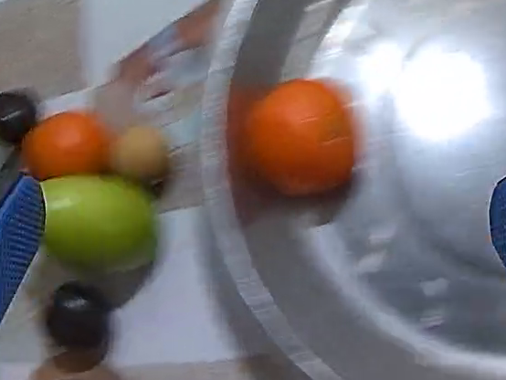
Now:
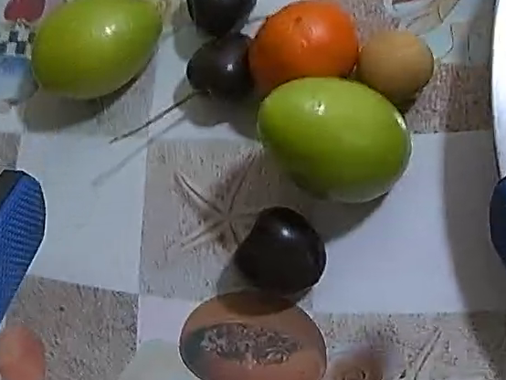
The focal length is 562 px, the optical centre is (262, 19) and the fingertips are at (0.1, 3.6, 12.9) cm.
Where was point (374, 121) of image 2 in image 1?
[117, 206]
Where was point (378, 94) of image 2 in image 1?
[128, 182]
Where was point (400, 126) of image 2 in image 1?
[146, 207]
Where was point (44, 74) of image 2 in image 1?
out of view
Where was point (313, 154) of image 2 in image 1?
[71, 240]
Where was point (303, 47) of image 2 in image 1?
[59, 151]
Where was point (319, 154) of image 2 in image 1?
[75, 239]
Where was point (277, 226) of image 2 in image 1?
[65, 298]
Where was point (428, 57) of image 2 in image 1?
[161, 145]
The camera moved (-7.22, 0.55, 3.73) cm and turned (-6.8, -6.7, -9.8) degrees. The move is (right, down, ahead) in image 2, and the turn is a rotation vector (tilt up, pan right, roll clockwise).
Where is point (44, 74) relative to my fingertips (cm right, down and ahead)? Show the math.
Same point in image 1: out of view, so can't triangulate
Depth ≈ 20.4 cm
Right of the camera ≈ -8.4 cm
Down from the camera ≈ 2.1 cm
From the fingertips = (right, down, depth) − fingertips = (-8.4, 2.1, 20.4) − (0.1, 3.6, 12.9) = (-8.5, -1.5, 7.5) cm
If I closed now, would that point be between the fingertips? no
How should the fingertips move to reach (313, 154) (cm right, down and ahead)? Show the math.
Same point in image 1: (71, 240)
Lens distortion: too large to triangulate
Depth ≈ 14.8 cm
Right of the camera = (x − centre x) × depth ÷ focal length = (313 − 262) × 14.8 ÷ 562 = 1.3 cm
Down from the camera = (y − centre y) × depth ÷ focal length = (154 − 19) × 14.8 ÷ 562 = 3.6 cm
From the fingertips = (right, down, depth) − fingertips = (1.3, 3.6, 14.8) − (0.1, 3.6, 12.9) = (1.2, 0.0, 1.9) cm
If I closed now, would that point be between the fingertips? no
